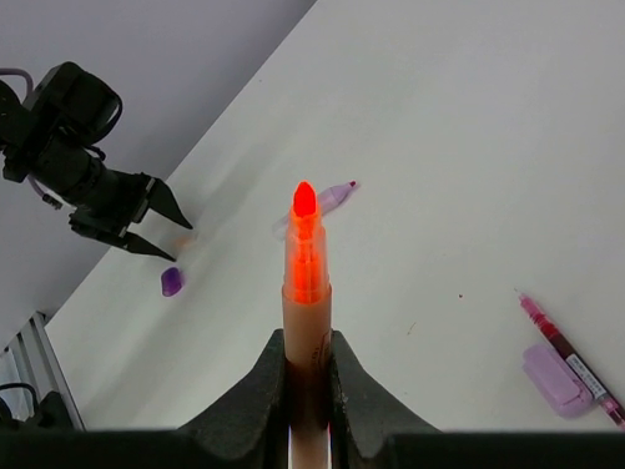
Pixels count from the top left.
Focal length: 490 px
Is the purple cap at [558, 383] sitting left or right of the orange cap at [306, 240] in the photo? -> Right
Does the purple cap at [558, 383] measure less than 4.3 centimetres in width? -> Yep
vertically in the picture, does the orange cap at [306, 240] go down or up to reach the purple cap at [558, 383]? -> Down
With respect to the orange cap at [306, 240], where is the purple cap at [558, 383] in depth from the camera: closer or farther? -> Farther
